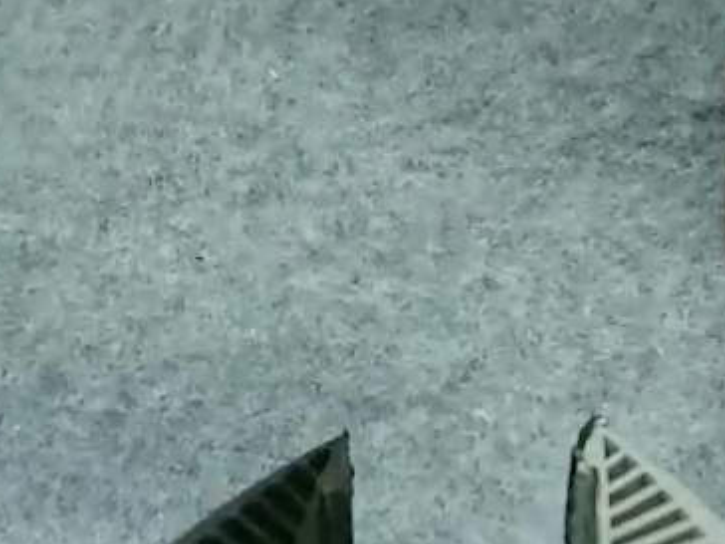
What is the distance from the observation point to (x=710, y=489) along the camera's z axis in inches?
6.66

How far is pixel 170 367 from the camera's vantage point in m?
0.19

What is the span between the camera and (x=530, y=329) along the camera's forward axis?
180mm

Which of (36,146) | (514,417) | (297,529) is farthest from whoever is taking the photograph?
(36,146)

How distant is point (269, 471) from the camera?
18.3 centimetres

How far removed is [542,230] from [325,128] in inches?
2.02

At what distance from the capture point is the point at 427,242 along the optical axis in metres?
0.19

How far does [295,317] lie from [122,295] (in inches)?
1.50

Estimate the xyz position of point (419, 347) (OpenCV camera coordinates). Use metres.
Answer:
(0.012, 0.015, 0.183)

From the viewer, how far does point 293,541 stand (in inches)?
4.32

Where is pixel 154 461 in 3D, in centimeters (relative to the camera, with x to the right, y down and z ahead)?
(-4.3, 3.9, 18.6)

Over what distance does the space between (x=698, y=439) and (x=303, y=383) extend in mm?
79

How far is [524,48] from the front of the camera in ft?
0.63

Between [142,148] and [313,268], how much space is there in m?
0.05

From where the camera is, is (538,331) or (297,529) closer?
(297,529)

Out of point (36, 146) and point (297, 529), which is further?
point (36, 146)

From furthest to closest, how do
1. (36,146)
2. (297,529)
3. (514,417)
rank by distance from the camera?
(36,146)
(514,417)
(297,529)

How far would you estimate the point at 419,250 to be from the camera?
0.19 m

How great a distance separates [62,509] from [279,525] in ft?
0.30

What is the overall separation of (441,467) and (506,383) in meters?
0.02

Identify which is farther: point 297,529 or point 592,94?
point 592,94

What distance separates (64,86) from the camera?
20.7 cm

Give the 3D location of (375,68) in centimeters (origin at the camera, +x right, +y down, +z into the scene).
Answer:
(0.3, -4.4, 19.7)
